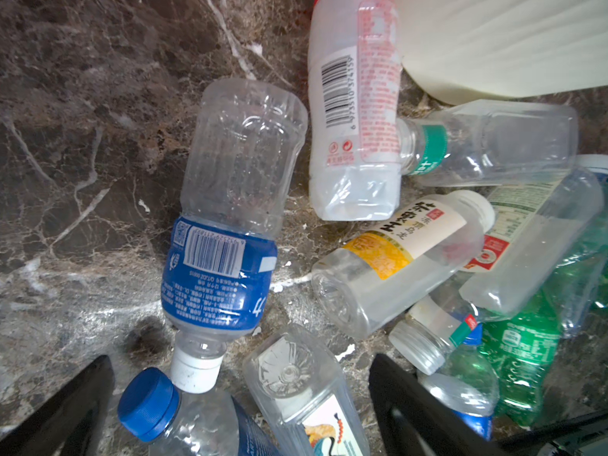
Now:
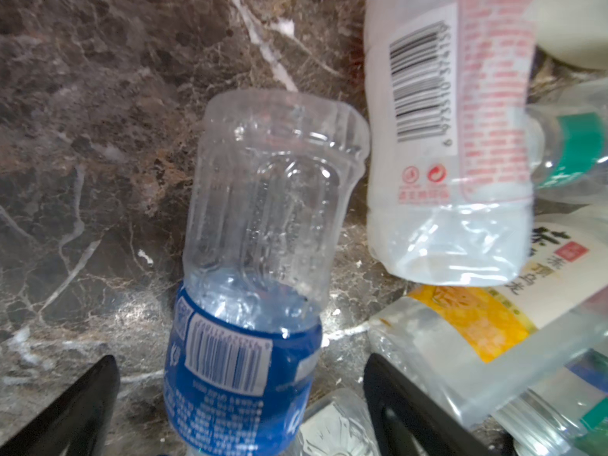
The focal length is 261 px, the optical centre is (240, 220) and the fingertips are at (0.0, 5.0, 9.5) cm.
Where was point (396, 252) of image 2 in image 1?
[326, 199]
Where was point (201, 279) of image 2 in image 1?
[197, 203]
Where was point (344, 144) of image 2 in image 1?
[292, 117]
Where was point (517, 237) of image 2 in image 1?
[393, 187]
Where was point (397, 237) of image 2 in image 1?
[326, 188]
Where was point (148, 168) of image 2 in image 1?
[152, 136]
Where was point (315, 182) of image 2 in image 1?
[274, 138]
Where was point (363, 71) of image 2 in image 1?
[307, 84]
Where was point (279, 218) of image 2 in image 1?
[251, 161]
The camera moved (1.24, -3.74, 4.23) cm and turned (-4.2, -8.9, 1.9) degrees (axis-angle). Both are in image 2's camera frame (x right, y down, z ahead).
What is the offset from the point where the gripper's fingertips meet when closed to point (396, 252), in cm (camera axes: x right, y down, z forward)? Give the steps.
Same point in image 1: (326, 199)
Lens distortion: small
With the camera's turn undone = (326, 199) rotated by (4.2, 8.9, -1.9) degrees = (374, 174)
Disparity in y = 174 - 252 = -78 px
Pixels from centre = 174 - 220 = -46 px
Depth = (focal length * move down - pixels from centre * move ahead) / disparity = (261 * (-3.74) - (-46) * 4.23) / (-78) = (-976.14 - (-194.58)) / (-78) = -781.56 / (-78) = 10.0 cm
Right of the camera = (x - centre x) * depth / focal length = (396 - 240) * 10.0 / 261 = 6.0 cm
Down from the camera = (y - centre y) * depth / focal length = (252 - 220) * 10.0 / 261 = 1.2 cm
Offset = (right, down, depth) - fingertips = (6.0, 1.2, 10.0) - (0.0, 5.0, 9.5) = (6.0, -3.8, 0.5) cm
Would the fingertips close on that exact spot? no
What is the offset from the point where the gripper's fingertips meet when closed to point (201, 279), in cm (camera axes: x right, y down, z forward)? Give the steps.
Same point in image 1: (197, 203)
Lens distortion: small
With the camera's turn undone = (197, 203) rotated by (4.2, 8.9, -1.9) degrees = (237, 185)
Disparity in y = 185 - 279 = -94 px
Pixels from centre = 185 - 220 = -35 px
Depth = (focal length * move down - pixels from centre * move ahead) / disparity = (261 * (-3.74) - (-35) * 4.23) / (-94) = (-976.14 - (-148.05)) / (-94) = -828.09 / (-94) = 8.8 cm
Right of the camera = (x - centre x) * depth / focal length = (201 - 240) * 8.8 / 261 = -1.3 cm
Down from the camera = (y - centre y) * depth / focal length = (279 - 220) * 8.8 / 261 = 2.0 cm
Offset = (right, down, depth) - fingertips = (-1.3, 2.0, 8.8) - (0.0, 5.0, 9.5) = (-1.3, -3.0, -0.7) cm
Would the fingertips close on that exact spot? no
